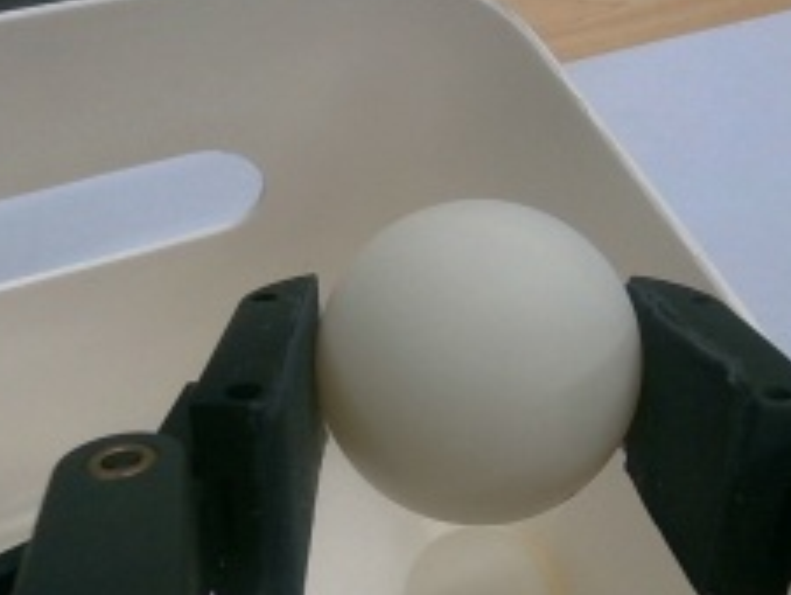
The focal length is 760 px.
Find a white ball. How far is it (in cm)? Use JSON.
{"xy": [477, 351], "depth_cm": 9.7}
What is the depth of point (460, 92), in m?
0.146
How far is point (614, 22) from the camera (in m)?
0.398
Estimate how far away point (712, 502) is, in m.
0.088
